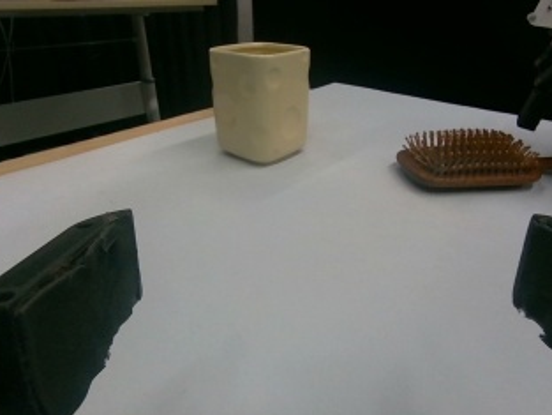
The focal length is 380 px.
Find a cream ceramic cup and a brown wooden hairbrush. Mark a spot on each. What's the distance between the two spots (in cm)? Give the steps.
Cream ceramic cup: at (258, 69), depth: about 34.9 cm
Brown wooden hairbrush: at (448, 158), depth: about 36.1 cm
Offset across the image: about 19.5 cm
Depth offset = 36.1 - 34.9 = 1.2 cm
Distance = sqrt(offset across the image^2 + depth offset^2) = sqrt(19.5^2 + 1.2^2) = 19.5 cm
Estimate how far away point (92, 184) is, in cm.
36.1
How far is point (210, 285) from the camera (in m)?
0.24
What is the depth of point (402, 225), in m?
0.31
